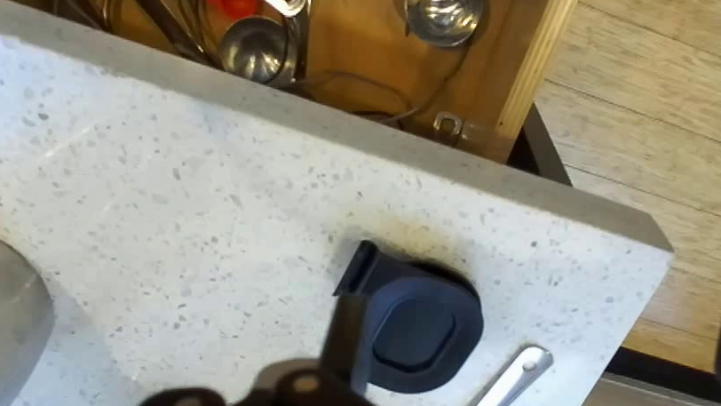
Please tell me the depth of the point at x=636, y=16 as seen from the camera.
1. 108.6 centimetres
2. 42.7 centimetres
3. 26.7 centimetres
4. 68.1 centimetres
1
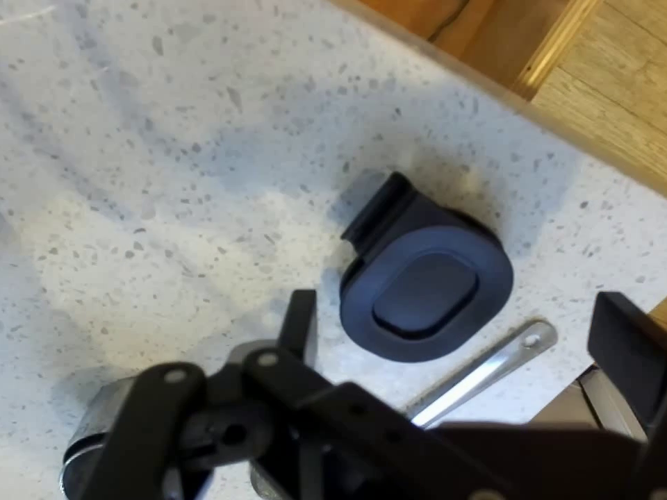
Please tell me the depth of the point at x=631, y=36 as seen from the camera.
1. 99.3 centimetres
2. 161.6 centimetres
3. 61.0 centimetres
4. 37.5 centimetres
1
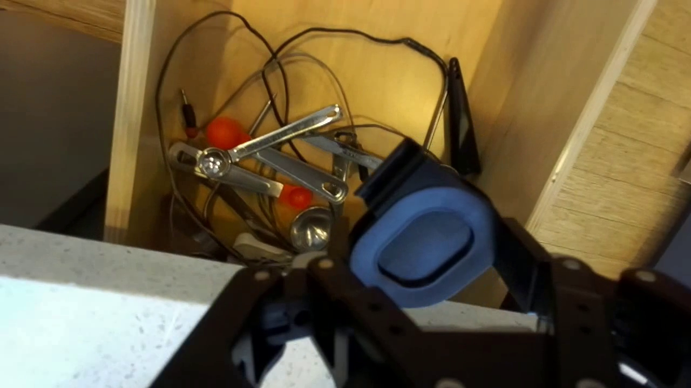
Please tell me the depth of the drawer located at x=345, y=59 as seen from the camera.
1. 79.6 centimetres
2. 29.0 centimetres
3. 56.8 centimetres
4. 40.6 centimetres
2
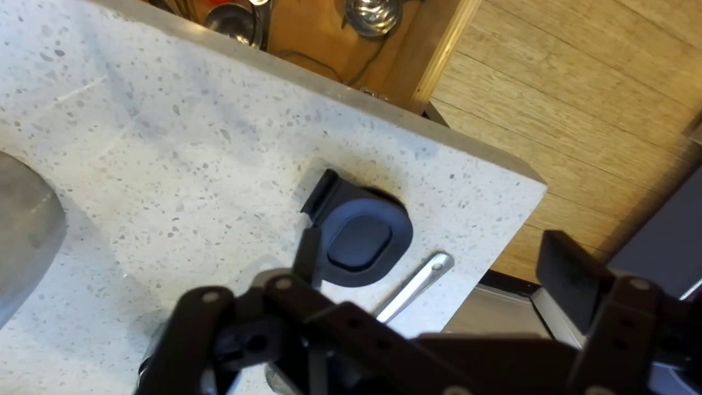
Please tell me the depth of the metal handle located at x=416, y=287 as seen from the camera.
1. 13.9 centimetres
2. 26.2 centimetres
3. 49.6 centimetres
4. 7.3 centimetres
2
